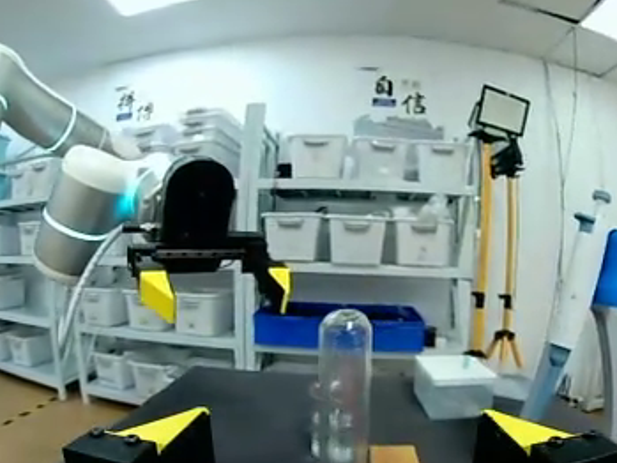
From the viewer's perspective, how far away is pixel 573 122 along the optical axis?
2.218 metres

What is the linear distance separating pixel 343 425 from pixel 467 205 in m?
2.108

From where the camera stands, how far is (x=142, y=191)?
442 mm

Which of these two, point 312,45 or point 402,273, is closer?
point 402,273

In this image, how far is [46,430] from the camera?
150.7 centimetres

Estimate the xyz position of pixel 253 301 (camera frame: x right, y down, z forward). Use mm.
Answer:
(-284, 351, 1876)

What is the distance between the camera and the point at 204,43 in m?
2.646

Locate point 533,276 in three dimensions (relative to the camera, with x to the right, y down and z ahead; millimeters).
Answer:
(1499, 265, 2167)

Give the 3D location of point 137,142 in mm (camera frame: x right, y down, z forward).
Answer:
(-1027, -556, 2030)

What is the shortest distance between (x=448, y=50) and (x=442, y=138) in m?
0.744

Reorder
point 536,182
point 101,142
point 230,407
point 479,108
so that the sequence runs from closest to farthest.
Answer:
point 230,407 → point 101,142 → point 479,108 → point 536,182

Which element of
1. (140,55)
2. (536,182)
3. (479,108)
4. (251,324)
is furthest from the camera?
(140,55)

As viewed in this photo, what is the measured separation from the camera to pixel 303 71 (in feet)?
8.217

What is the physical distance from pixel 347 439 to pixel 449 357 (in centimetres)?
51.9

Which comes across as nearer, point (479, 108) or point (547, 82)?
point (479, 108)

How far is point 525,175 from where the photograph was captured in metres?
2.238

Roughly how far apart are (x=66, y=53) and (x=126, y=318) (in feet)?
7.713

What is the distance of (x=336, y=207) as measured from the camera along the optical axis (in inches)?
89.78

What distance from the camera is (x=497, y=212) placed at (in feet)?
7.260

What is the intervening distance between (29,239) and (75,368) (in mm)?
967

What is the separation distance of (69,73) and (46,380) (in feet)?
8.782

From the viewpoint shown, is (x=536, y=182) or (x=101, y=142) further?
(x=536, y=182)

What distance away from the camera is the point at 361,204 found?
2.253 m
